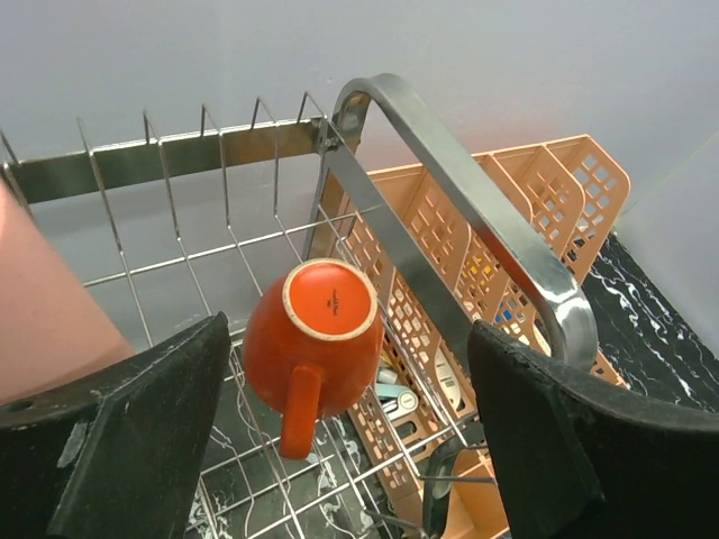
Query: What's the camera's distance to point column 162, row 305?
Result: Roughly 487 mm
Query: Can you estimate how far point column 296, row 238 is from point column 590, row 161?
Result: Roughly 367 mm
Query: Calculate the distance from point column 576, row 133 to point column 373, row 226.
Result: Roughly 417 mm
Query: Distance, point column 561, row 27 to point column 162, row 305?
Result: Roughly 486 mm
Query: Which object, point column 373, row 226 or point column 590, row 161, has more distance to the camera?
Result: Point column 590, row 161
